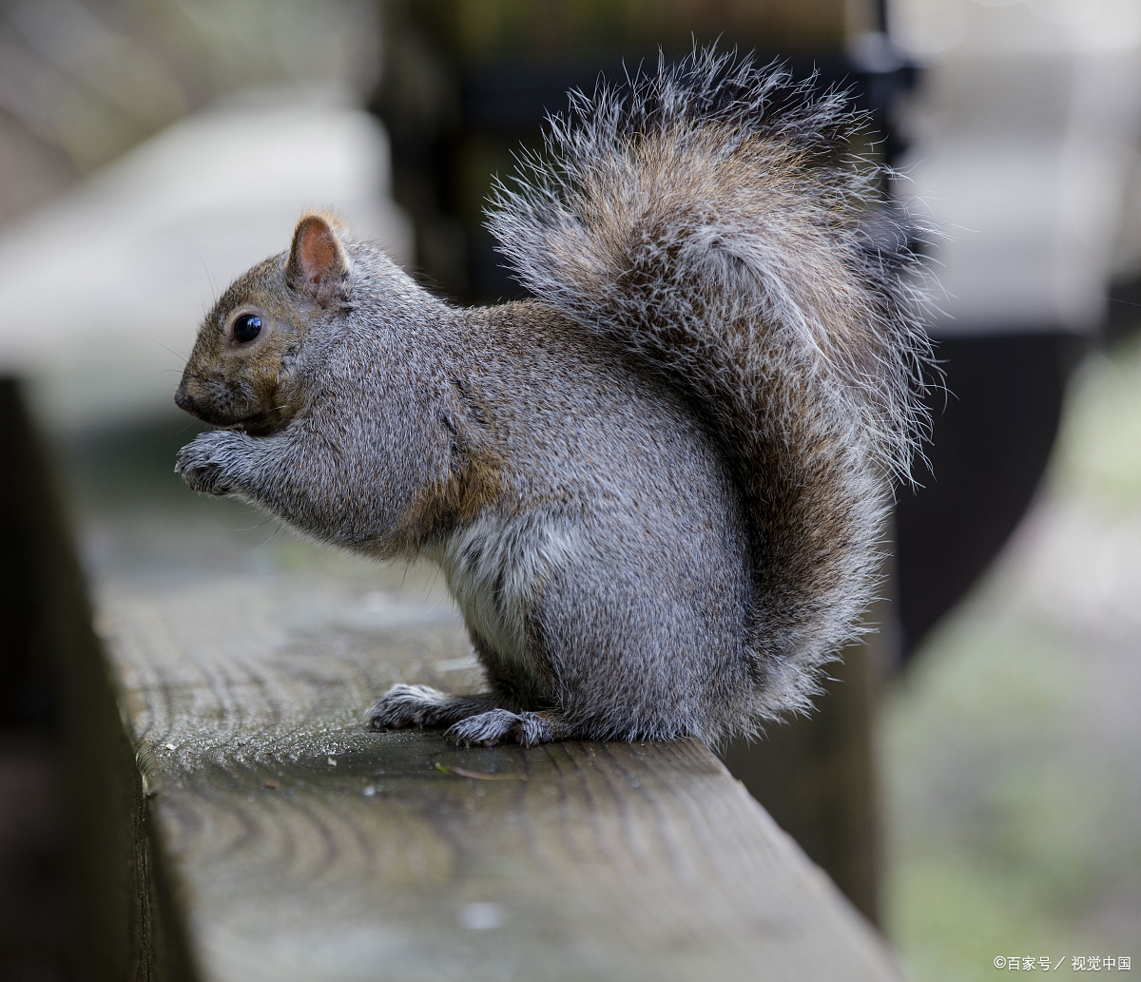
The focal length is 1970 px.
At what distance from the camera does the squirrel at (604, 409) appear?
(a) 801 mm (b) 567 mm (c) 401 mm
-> (b) 567 mm
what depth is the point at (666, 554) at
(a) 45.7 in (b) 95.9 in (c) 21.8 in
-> (c) 21.8 in
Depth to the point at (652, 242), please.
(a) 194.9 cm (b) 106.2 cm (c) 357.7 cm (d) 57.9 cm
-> (d) 57.9 cm
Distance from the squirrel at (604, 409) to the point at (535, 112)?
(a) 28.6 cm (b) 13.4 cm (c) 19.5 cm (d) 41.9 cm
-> (a) 28.6 cm
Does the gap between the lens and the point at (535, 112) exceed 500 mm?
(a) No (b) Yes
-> (b) Yes
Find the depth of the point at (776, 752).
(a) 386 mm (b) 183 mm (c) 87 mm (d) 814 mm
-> (d) 814 mm
